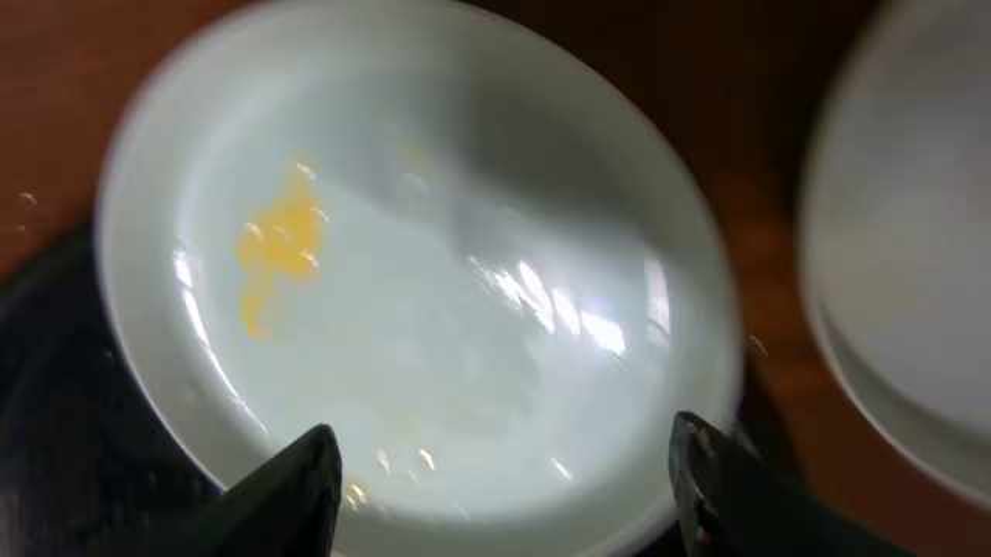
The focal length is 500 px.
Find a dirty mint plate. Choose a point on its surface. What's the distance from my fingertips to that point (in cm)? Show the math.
Where the fingertips would meet: at (489, 460), depth ≈ 9.5 cm
Dirty mint plate: at (418, 279), depth ≈ 16.8 cm
Ahead = object depth - fingertip depth = 16.8 - 9.5 = 7.3 cm
Right of the fingertips ≈ -2.4 cm
Down from the fingertips ≈ -3.4 cm
Distance = √(ahead² + right² + down²) = √(7.3² + (-2.4)² + (-3.4)²) = 8.4 cm
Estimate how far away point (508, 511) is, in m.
0.173
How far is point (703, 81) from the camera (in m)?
0.152
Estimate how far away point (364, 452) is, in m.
0.179
